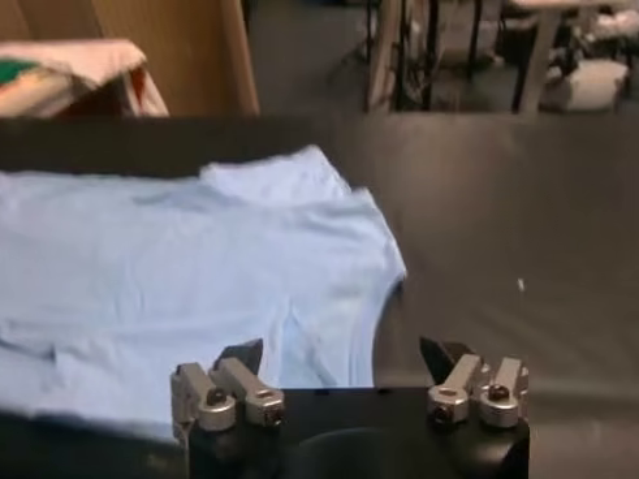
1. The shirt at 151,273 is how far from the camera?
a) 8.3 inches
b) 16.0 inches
b
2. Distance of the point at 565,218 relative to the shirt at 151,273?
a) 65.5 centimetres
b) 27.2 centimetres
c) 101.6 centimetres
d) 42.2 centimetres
d
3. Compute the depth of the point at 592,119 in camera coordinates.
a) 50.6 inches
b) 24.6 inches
b
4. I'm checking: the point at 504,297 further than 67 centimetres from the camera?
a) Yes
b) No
b
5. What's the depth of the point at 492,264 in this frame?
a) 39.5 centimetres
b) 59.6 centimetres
a
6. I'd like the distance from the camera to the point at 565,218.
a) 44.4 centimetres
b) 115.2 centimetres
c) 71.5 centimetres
a
